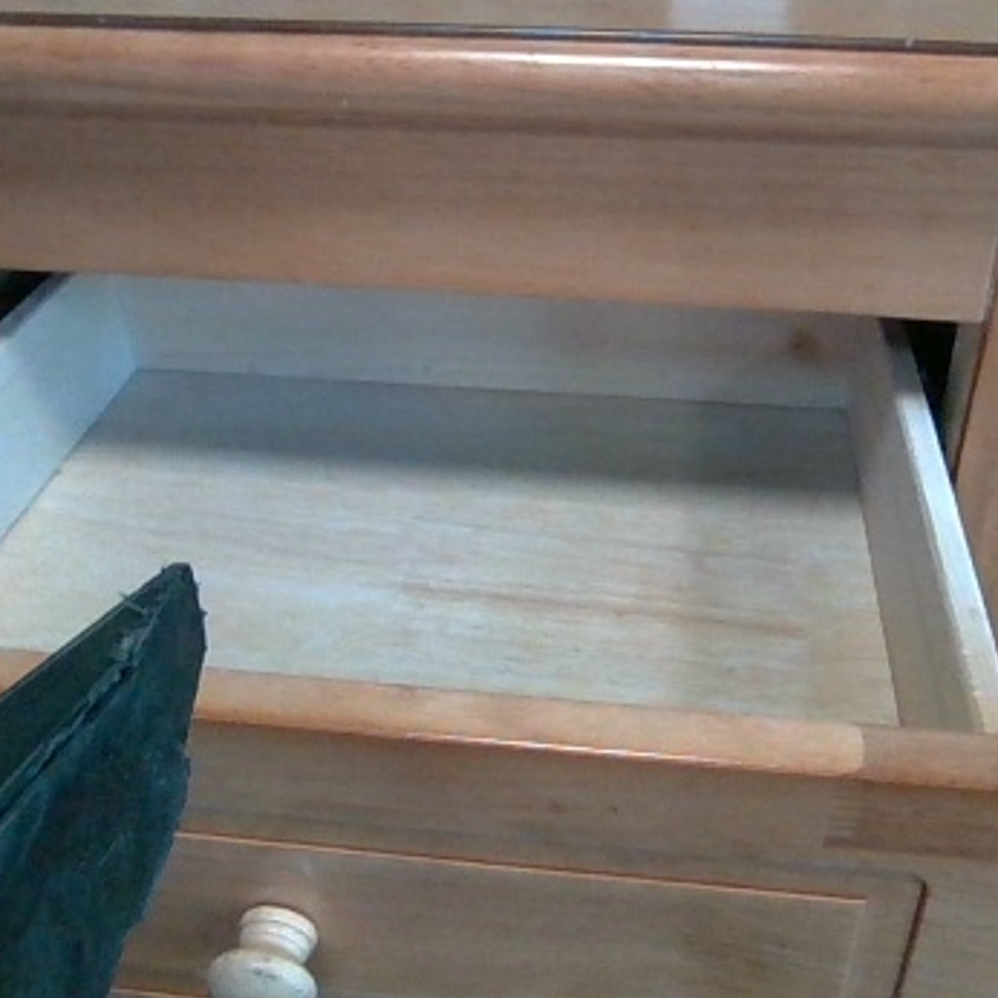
(1) To center the drawer @ (719, 653) on the gripper's axis, what sideways and vertical motion is required? Report lengths in centimeters. A rough figure will do. Write numbers in words.
Solution: right by five centimetres, down by twenty-two centimetres
(2) In the wrist image, what vertical offset does the small round knob @ (263, 930) have from the end effector's pointing axis? Report lengths in centimeters. A rough figure will do. Write numbers in words.
Solution: down by nineteen centimetres
(3) Side offset from my fingertips to the small round knob @ (263, 930)? Report lengths in centimeters. A rough figure will do. Write numbers in words.
Solution: left by eight centimetres
(4) From this vantage point, how far off is the small round knob @ (263, 930)? Report lengths in centimeters. A rough figure will do. Write numbers in words.
Solution: twenty-seven centimetres
